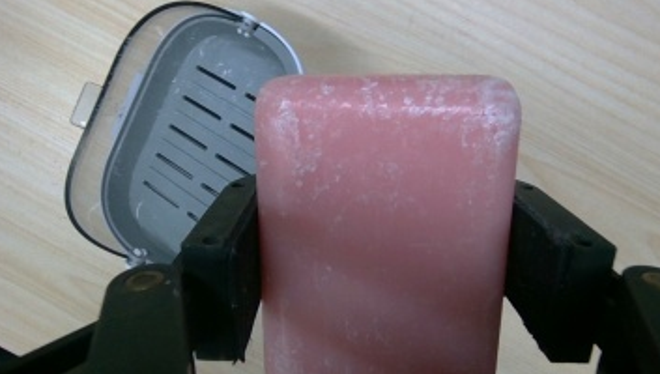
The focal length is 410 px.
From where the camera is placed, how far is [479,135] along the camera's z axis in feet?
0.23

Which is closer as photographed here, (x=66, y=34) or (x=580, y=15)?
(x=580, y=15)

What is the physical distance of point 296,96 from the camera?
0.07 metres

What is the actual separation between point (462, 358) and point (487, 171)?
1.49 inches

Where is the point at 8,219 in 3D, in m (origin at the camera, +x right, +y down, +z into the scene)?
(-0.197, 0.020, 0.255)

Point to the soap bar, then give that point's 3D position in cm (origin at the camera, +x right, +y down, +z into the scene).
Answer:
(387,236), at (1.1, 0.9, 7.5)

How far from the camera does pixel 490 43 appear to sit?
214 millimetres

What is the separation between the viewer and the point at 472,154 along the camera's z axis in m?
0.07

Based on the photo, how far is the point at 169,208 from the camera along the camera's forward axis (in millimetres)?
210

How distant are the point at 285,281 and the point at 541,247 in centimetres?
4.9

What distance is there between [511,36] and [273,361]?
0.20 metres

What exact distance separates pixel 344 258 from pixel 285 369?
0.03 m

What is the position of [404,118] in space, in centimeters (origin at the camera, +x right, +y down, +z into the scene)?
(1.3, -1.2, 7.0)

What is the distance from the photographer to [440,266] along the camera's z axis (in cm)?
7.6

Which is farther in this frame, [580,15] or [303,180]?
[580,15]

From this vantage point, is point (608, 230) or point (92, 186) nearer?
point (92, 186)

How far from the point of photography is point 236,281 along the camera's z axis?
0.237 ft

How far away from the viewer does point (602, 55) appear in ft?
0.69
